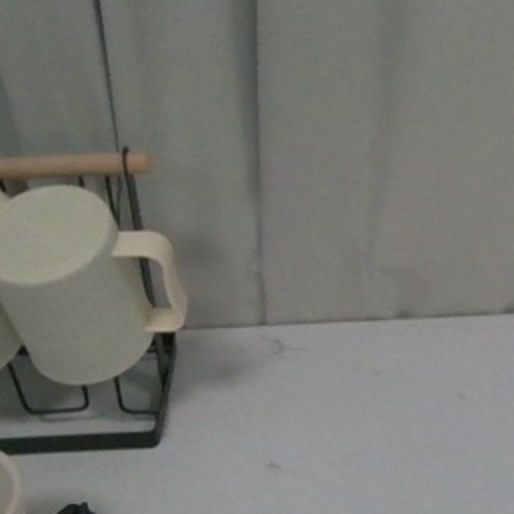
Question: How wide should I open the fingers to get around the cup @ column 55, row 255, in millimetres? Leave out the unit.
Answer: 93

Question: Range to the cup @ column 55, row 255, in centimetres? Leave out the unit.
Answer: 42.2

